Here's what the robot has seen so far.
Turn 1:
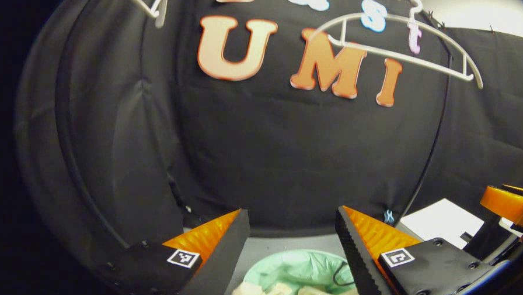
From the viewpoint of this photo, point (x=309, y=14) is 24.2 inches away.
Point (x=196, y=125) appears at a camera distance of 31.5 inches.
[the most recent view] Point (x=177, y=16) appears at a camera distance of 22.9 inches.
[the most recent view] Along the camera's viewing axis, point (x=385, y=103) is 31.2 inches out.
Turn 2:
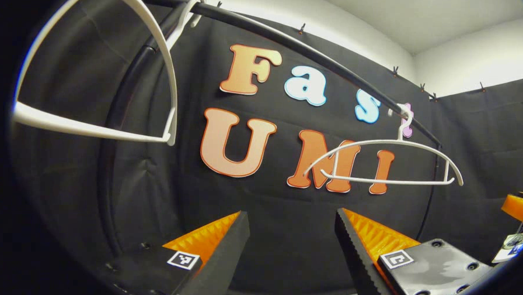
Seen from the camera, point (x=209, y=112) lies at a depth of 32.2 inches.
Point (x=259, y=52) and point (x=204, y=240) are 39.5 inches apart.
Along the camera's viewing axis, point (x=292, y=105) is 34.4 inches out.
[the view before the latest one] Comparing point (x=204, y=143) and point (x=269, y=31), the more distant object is point (x=204, y=143).
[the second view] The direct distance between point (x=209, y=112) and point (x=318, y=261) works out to 40.0 inches.
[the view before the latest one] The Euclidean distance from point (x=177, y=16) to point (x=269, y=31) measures 17.8 inches.
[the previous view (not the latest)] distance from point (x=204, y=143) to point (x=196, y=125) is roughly 3.9 inches
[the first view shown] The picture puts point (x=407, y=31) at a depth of 22.6 inches.
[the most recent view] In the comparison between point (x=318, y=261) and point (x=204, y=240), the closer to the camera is point (x=204, y=240).
